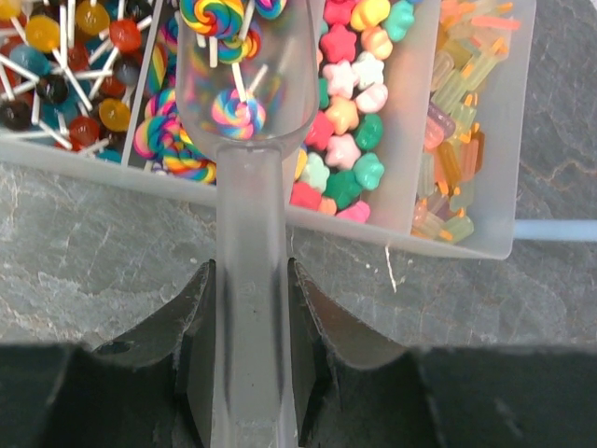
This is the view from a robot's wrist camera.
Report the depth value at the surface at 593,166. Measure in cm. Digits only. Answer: 37.8
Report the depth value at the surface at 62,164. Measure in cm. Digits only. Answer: 16.4
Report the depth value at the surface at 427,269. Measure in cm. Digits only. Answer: 29.2
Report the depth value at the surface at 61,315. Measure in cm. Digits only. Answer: 18.9
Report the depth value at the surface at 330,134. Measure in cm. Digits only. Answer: 24.6
